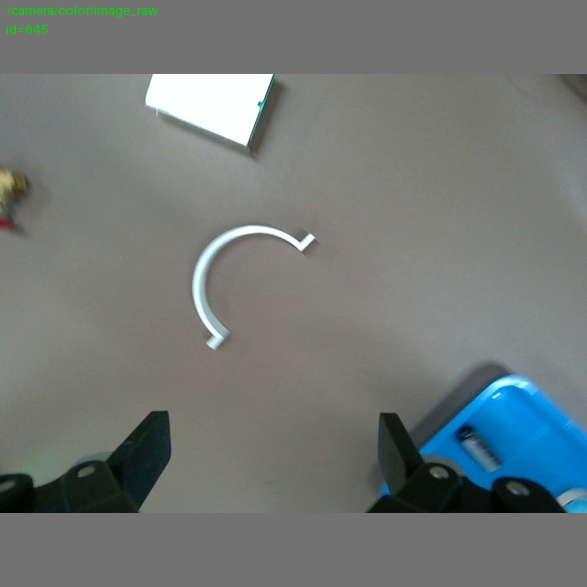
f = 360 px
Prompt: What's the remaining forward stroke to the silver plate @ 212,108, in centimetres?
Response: Approx. 27.1 cm.

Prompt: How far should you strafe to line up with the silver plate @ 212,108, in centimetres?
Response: Something like 8.8 cm left.

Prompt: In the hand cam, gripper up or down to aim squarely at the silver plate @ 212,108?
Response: Needs to go up.

